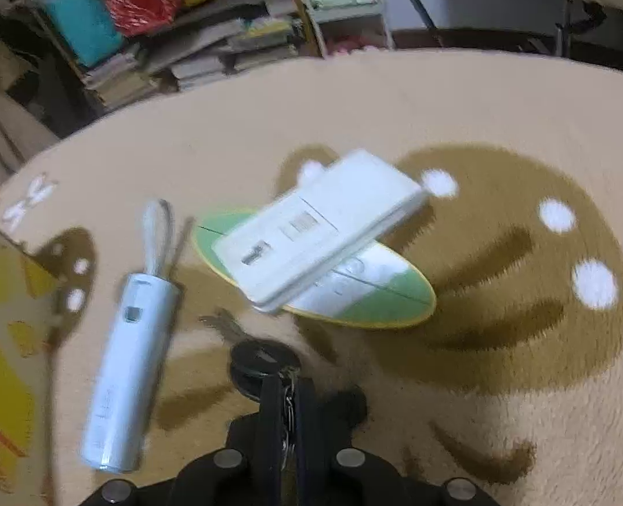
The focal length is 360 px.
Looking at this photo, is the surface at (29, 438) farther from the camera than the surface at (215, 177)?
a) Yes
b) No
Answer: b)
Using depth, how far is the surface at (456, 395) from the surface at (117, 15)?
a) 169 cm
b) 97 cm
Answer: b)
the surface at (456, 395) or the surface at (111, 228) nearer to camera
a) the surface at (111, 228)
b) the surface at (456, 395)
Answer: b)
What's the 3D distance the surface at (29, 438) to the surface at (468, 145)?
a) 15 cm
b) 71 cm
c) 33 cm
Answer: c)
